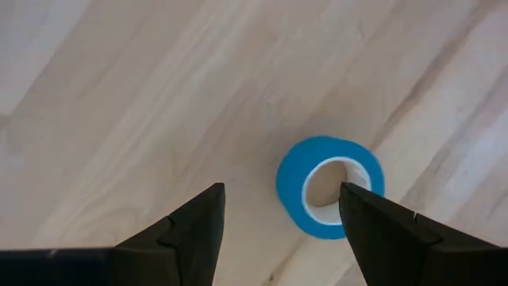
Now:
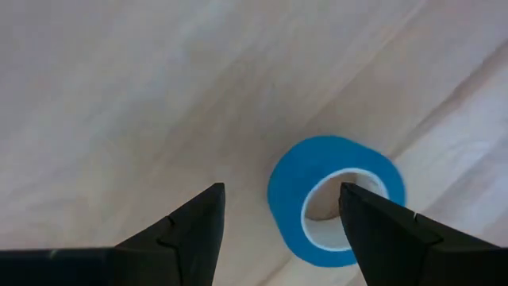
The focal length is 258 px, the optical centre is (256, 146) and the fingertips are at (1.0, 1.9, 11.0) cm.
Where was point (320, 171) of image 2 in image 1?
[313, 163]
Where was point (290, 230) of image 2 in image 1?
[294, 210]
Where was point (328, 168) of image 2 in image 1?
[319, 160]
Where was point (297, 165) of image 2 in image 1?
[293, 161]
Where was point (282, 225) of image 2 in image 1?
[287, 207]
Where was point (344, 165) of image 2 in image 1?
[331, 155]
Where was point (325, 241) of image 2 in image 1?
[325, 217]
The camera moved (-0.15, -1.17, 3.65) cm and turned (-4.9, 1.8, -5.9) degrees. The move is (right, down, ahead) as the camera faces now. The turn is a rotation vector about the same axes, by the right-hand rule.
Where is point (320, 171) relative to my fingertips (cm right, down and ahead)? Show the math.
Same point in image 1: (313, 163)
Lens distortion: small
With the camera's turn undone = (313, 163) rotated by (4.9, -1.8, 5.9) degrees = (304, 146)
Parallax in y = 146 − 171 = -25 px
Pixels from centre = 146 − 146 = 0 px
Depth = (focal length × move down − pixels from centre × move ahead) / parallax = (258 × (-1.17) − 0 × 3.65) / (-25) = (-301.86 − 0) / (-25) = -301.86 / (-25) = 12.1 cm
Right of the camera = (x − centre x) × depth / focal length = (320 − 256) × 12.1 / 258 = 3.0 cm
Down from the camera = (y − centre y) × depth / focal length = (171 − 146) × 12.1 / 258 = 1.2 cm
Offset = (right, down, depth) − fingertips = (3.0, 1.2, 12.1) − (1.0, 1.9, 11.0) = (2.0, -0.7, 1.1) cm
Between the fingers? maybe
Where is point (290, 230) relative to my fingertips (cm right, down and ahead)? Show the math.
Same point in image 1: (294, 210)
Lens distortion: small
With the camera's turn undone = (294, 210) rotated by (4.9, -1.8, 5.9) degrees = (280, 190)
Parallax in y = 190 − 230 = -40 px
Pixels from centre = 190 − 146 = 44 px
Depth = (focal length × move down − pixels from centre × move ahead) / parallax = (258 × (-1.17) − 44 × 3.65) / (-40) = (-301.86 − 160.6) / (-40) = -462.46 / (-40) = 11.6 cm
Right of the camera = (x − centre x) × depth / focal length = (290 − 256) × 11.6 / 258 = 1.5 cm
Down from the camera = (y − centre y) × depth / focal length = (230 − 146) × 11.6 / 258 = 3.8 cm
Offset = (right, down, depth) − fingertips = (1.5, 3.8, 11.6) − (1.0, 1.9, 11.0) = (0.5, 1.9, 0.6) cm
Between the fingers? no
